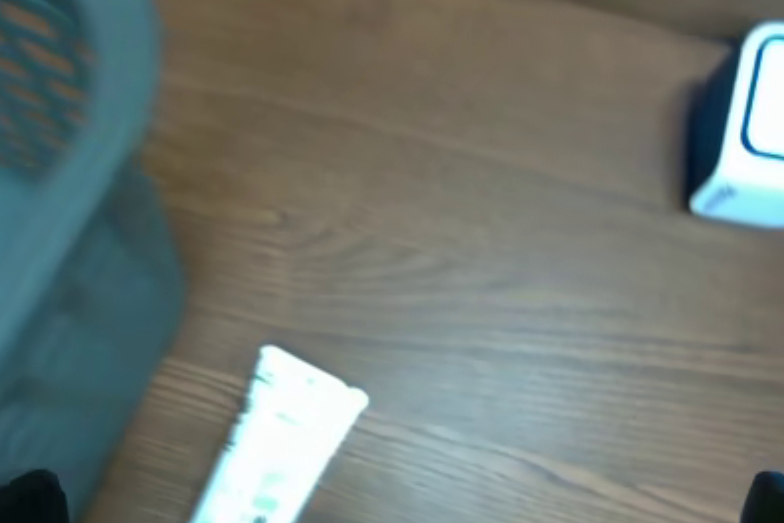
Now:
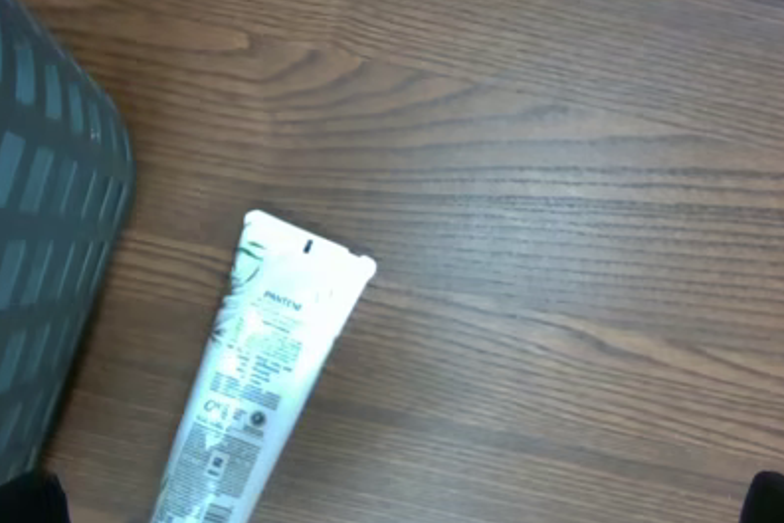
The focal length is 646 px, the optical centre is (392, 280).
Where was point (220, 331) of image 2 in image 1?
[233, 443]
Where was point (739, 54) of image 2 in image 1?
[652, 251]
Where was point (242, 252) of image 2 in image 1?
[257, 379]
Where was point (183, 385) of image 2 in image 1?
[192, 492]
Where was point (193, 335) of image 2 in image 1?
[206, 449]
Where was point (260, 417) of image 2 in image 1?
[261, 520]
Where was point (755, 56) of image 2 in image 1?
[664, 254]
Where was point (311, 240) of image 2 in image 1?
[315, 373]
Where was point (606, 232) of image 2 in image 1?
[555, 382]
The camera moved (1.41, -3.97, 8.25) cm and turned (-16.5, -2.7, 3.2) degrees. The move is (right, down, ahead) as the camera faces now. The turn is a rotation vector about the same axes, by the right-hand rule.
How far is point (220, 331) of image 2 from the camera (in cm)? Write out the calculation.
In image 1: (233, 443)
Lens distortion: small
Without the rotation = (233, 443) rotated by (16.5, 2.7, -3.2) degrees = (273, 260)
Disparity in y = 260 - 331 = -71 px
Pixels from centre = 260 - 280 = -20 px
Depth = (focal length · move down - pixels from centre · move ahead) / disparity = (646 · (-3.97) - (-20) · 8.25) / (-71) = (-2564.62 - (-165)) / (-71) = -2399.62 / (-71) = 33.8 cm
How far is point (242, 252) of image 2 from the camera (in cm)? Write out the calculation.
In image 1: (257, 379)
Lens distortion: small
Without the rotation = (257, 379) rotated by (16.5, 2.7, -3.2) degrees = (290, 198)
Disparity in y = 198 - 252 = -54 px
Pixels from centre = 198 - 280 = -82 px
Depth = (focal length · move down - pixels from centre · move ahead) / disparity = (646 · (-3.97) - (-82) · 8.25) / (-54) = (-2564.62 - (-676.5)) / (-54) = -1888.12 / (-54) = 35.0 cm
